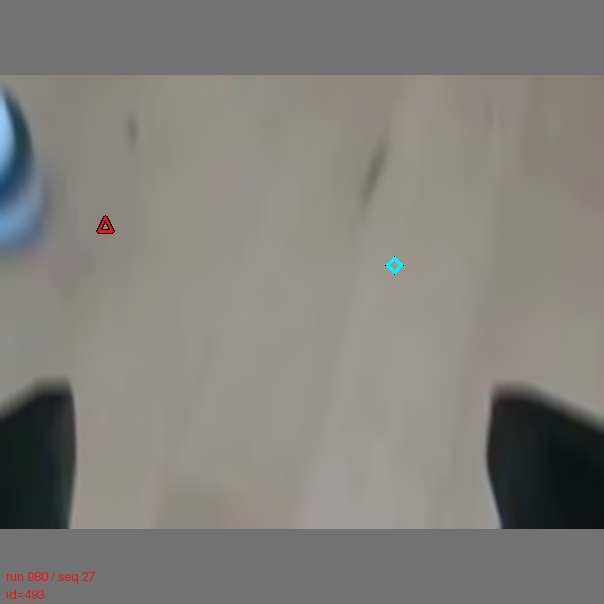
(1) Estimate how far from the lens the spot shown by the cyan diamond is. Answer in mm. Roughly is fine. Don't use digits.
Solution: Three hundred twenty-five millimetres.
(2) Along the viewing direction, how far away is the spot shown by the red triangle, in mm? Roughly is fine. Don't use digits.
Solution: Three hundred four millimetres.
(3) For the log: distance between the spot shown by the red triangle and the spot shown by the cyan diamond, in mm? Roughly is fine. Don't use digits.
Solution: One hundred four millimetres.
